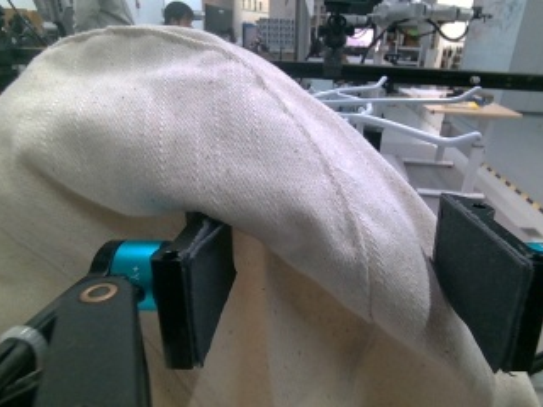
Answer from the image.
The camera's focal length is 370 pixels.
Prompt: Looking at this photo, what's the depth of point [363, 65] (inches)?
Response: About 34.8 inches.

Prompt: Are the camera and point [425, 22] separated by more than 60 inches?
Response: Yes

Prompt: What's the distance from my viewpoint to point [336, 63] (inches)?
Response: Roughly 34.3 inches.

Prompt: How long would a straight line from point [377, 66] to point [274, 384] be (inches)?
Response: That's roughly 35.3 inches.

